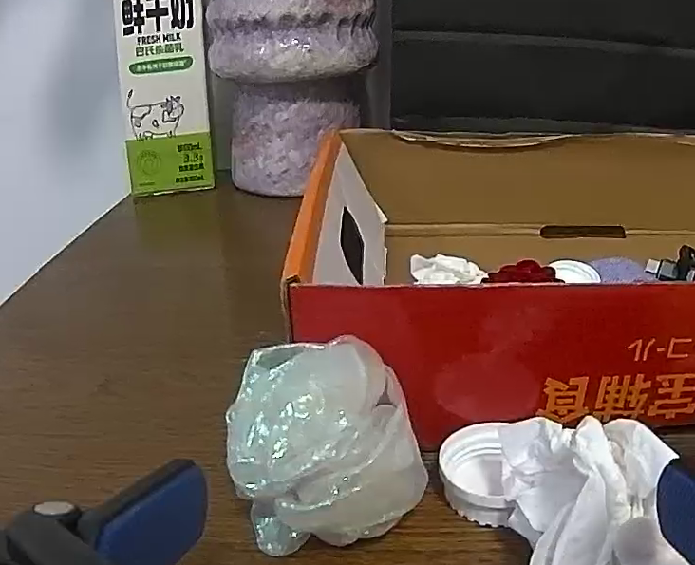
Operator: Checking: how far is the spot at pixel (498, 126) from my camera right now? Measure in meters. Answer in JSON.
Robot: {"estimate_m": 0.513}
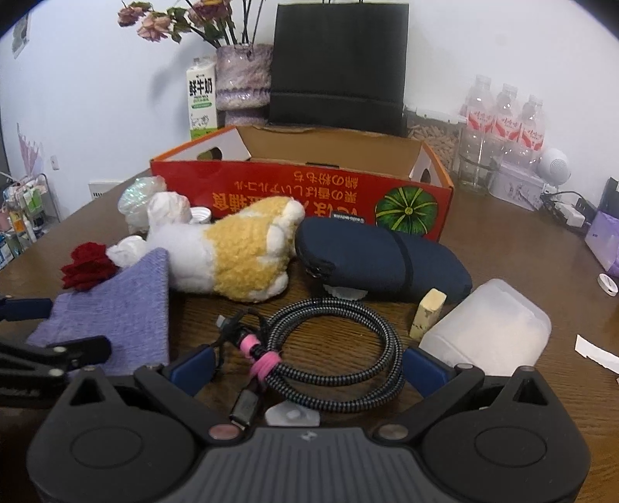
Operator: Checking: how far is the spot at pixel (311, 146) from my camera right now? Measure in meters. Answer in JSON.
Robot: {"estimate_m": 0.454}
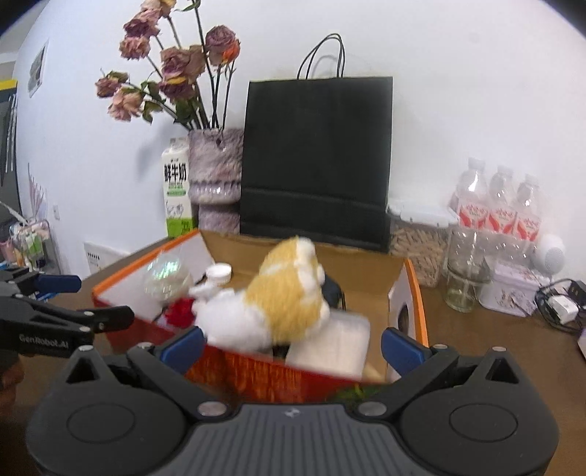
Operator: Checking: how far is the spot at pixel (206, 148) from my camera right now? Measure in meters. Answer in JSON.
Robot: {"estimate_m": 0.460}
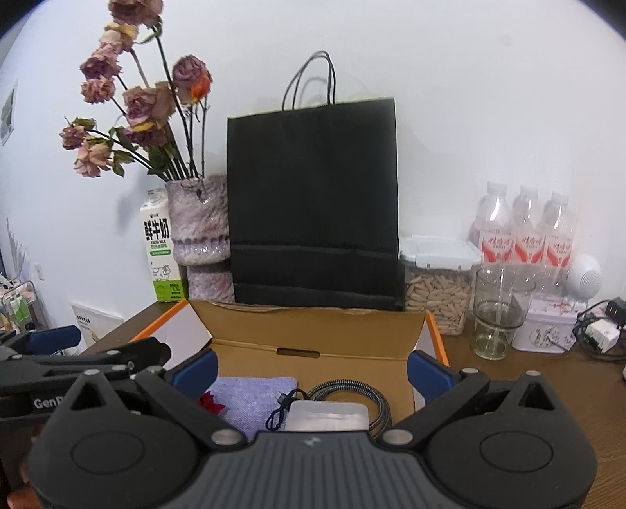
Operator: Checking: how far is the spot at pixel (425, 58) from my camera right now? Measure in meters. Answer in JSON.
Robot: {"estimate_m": 0.346}
